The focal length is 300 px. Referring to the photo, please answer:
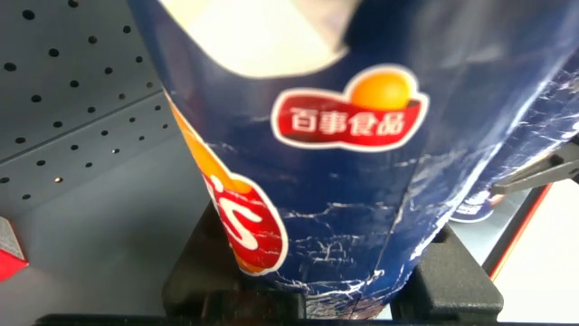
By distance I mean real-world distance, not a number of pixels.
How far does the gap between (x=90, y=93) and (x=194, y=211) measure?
120 mm

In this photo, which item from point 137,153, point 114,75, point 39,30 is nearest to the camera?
point 39,30

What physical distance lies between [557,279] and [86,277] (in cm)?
37.4

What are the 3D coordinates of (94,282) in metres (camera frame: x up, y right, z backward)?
(-0.084, -0.142, -0.214)

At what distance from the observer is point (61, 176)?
24.3 centimetres

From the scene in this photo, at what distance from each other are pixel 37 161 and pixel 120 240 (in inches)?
3.37

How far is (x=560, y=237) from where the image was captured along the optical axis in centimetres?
27.6

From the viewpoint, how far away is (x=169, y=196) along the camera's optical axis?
0.260m

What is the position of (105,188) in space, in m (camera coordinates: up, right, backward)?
(-0.020, -0.161, -0.259)

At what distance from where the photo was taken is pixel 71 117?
0.727 feet

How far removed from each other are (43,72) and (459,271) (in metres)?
0.250

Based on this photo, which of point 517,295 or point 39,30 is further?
point 517,295

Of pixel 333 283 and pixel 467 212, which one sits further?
pixel 467 212

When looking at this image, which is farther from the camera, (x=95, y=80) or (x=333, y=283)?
(x=95, y=80)

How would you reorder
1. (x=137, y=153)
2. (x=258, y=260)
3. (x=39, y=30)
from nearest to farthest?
1. (x=258, y=260)
2. (x=39, y=30)
3. (x=137, y=153)

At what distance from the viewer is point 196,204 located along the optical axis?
0.845ft

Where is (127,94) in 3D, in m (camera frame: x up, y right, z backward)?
(0.058, -0.132, -0.241)

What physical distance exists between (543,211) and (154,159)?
0.385 metres

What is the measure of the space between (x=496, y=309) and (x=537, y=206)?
30.6 centimetres

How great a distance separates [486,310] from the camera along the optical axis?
6.7 centimetres

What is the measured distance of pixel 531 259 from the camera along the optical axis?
259 mm

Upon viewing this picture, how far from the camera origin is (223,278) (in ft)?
0.239

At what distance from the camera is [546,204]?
0.300 meters
